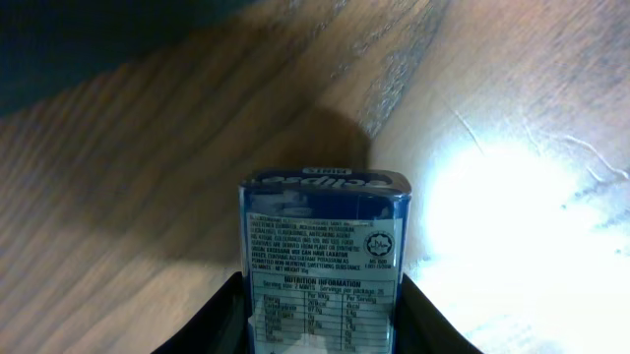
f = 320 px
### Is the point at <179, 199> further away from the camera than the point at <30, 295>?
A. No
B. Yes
A

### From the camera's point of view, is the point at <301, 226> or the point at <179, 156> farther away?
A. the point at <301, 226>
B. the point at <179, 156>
B

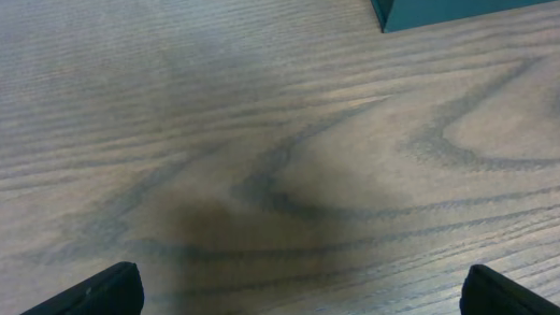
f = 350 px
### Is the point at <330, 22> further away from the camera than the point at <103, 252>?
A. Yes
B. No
A

